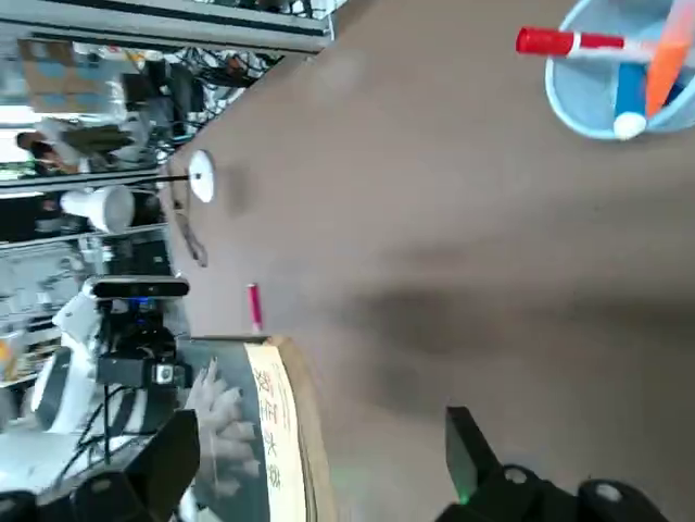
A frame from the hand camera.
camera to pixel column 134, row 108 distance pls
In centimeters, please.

roughly 133.5 centimetres

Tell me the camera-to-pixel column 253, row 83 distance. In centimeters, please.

roughly 82.7 centimetres

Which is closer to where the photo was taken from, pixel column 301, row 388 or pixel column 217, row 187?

pixel column 301, row 388

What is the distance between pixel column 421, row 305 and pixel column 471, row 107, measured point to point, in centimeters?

roughly 25.0 centimetres

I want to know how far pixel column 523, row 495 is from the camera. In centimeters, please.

roughly 8.8 centimetres

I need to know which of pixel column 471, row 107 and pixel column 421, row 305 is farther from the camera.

pixel column 421, row 305

